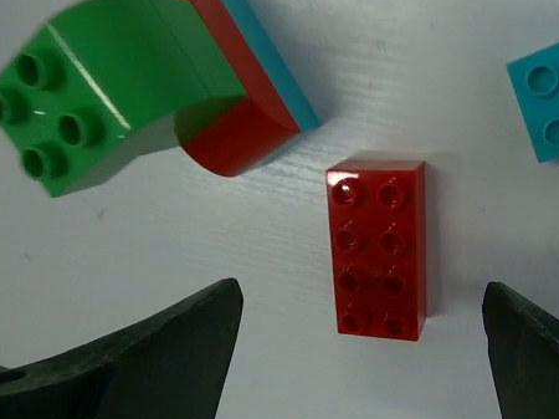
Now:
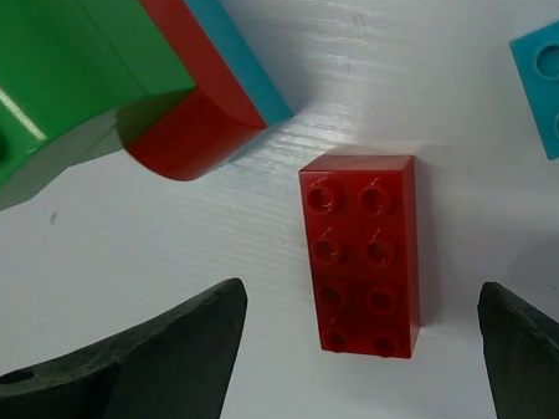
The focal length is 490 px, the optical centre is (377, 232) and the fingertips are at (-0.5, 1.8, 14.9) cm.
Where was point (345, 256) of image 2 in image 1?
[363, 245]
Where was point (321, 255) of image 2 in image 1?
[341, 244]
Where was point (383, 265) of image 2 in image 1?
[396, 253]
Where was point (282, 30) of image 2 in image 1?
[317, 53]
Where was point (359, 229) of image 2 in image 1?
[376, 221]
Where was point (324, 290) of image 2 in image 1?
[343, 276]
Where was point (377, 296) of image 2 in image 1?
[389, 281]
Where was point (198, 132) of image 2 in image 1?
[244, 133]
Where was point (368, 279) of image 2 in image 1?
[382, 265]
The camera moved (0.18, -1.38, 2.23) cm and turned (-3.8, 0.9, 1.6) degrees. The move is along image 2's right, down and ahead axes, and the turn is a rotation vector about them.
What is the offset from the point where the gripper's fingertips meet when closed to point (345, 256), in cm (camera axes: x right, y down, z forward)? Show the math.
Match in image 1: (363, 245)
Lens distortion: small
With the camera's turn undone = (363, 245) rotated by (3.8, -0.9, -1.6) degrees = (355, 213)
Disparity in y = 213 − 256 = -43 px
Pixels from centre = 213 − 232 = -19 px
Depth = (focal length × move down − pixels from centre × move ahead) / disparity = (490 × (-1.38) − (-19) × 2.23) / (-43) = (-676.2 − (-42.37)) / (-43) = -633.83 / (-43) = 14.7 cm
Right of the camera = (x − centre x) × depth / focal length = (345 − 377) × 14.7 / 490 = -1.0 cm
Down from the camera = (y − centre y) × depth / focal length = (256 − 232) × 14.7 / 490 = 0.7 cm
Offset = (right, down, depth) − fingertips = (-1.0, 0.7, 14.7) − (-0.5, 1.8, 14.9) = (-0.5, -1.1, -0.2) cm
Between the fingers? maybe
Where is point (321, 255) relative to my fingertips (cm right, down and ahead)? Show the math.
Match in image 1: (341, 244)
Lens distortion: small
With the camera's turn undone = (341, 244) rotated by (3.8, -0.9, -1.6) degrees = (333, 213)
Disparity in y = 213 − 255 = -42 px
Pixels from centre = 213 − 232 = -19 px
Depth = (focal length × move down − pixels from centre × move ahead) / disparity = (490 × (-1.38) − (-19) × 2.23) / (-42) = (-676.2 − (-42.37)) / (-42) = -633.83 / (-42) = 15.1 cm
Right of the camera = (x − centre x) × depth / focal length = (321 − 377) × 15.1 / 490 = -1.7 cm
Down from the camera = (y − centre y) × depth / focal length = (255 − 232) × 15.1 / 490 = 0.7 cm
Offset = (right, down, depth) − fingertips = (-1.7, 0.7, 15.1) − (-0.5, 1.8, 14.9) = (-1.2, -1.1, 0.2) cm
Between the fingers? maybe
